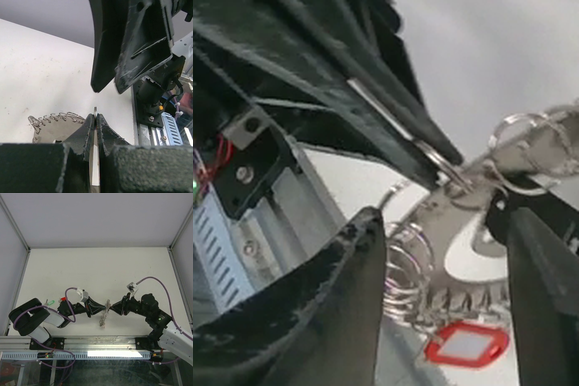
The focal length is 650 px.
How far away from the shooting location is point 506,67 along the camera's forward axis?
1.194ft

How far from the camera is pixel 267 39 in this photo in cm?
18.3

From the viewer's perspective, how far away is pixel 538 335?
87 millimetres

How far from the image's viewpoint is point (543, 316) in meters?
0.086

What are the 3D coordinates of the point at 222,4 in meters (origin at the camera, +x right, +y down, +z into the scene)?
(-0.046, -0.053, 0.183)

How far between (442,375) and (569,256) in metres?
0.249

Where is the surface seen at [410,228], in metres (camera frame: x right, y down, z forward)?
(0.007, 0.010, 0.181)

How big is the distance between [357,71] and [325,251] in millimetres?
78

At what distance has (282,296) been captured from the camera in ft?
0.314

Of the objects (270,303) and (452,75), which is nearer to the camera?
(270,303)

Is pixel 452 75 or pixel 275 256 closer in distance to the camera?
pixel 452 75

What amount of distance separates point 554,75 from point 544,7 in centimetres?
4.5

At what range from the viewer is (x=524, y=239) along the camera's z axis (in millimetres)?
121

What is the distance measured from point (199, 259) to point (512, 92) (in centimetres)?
29.7

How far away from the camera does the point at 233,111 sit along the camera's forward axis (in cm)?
50.9

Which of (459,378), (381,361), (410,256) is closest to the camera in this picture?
(410,256)

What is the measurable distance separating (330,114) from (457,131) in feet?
0.554

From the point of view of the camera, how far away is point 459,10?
0.401m

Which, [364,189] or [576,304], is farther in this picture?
[364,189]

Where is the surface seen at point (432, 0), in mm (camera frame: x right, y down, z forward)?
(31, -127, 420)

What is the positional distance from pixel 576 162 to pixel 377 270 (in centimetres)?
8.8

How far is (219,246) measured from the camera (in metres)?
0.510

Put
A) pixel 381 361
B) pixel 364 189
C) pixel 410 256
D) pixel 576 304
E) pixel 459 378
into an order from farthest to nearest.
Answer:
pixel 364 189
pixel 381 361
pixel 459 378
pixel 410 256
pixel 576 304
